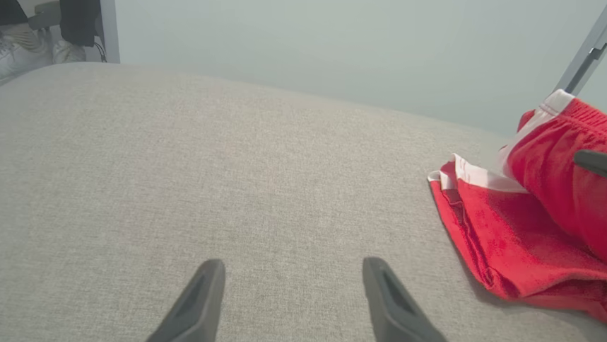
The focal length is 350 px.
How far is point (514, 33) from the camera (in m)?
0.689
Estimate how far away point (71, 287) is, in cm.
18.7
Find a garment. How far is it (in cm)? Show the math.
Pixel: (526, 249)
Endpoints: (541, 307), (595, 108)
Apparent size = sqrt((595 - 541)^2 + (307 - 108)^2) = 206 px
Real size ≈ 14.0 cm
Distance = focal length * real size / apparent size = 350 * 14.0 / 206 = 23.8 cm
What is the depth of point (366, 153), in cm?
35.1
